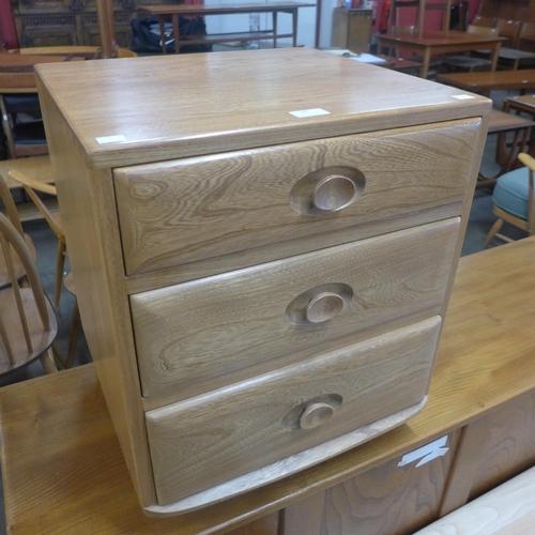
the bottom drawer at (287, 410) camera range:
1.129 metres
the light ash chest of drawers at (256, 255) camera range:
0.985 metres
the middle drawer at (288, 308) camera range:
1.049 metres
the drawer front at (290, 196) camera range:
0.961 metres
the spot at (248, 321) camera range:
1.021 metres
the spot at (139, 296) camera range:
0.936 metres
